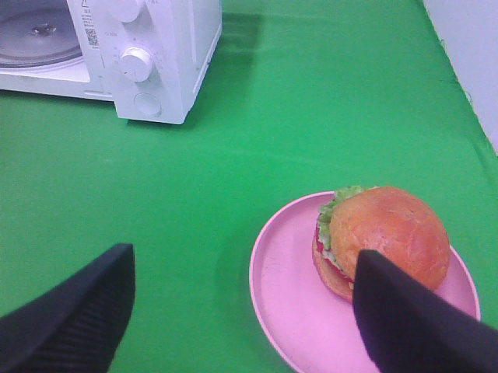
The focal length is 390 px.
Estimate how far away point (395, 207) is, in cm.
32.1
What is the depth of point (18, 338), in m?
0.066
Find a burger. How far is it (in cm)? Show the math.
Position in the image: (382, 239)
Opposite edges: (313, 248), (447, 232)
Size in the image = sqrt((447 - 313)**2 + (248 - 232)**2) = 135 px
Real size ~ 11.2 cm
Depth = focal length * real size / size in the image = 390 * 11.2 / 135 = 32.4 cm
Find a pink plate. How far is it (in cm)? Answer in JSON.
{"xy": [288, 292], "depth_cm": 36.7}
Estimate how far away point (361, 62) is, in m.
0.686
